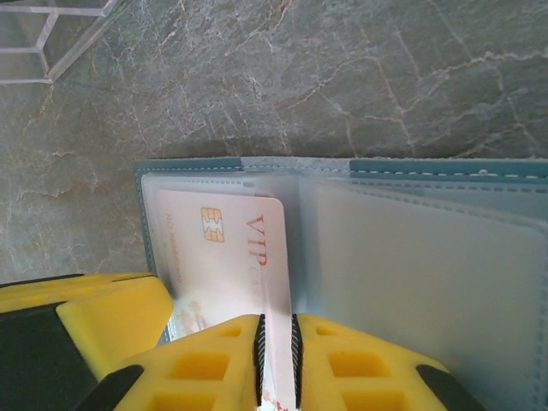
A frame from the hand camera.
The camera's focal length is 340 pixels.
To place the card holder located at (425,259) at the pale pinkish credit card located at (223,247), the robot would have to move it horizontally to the left in the image.
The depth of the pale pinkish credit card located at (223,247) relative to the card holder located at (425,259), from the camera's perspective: farther.
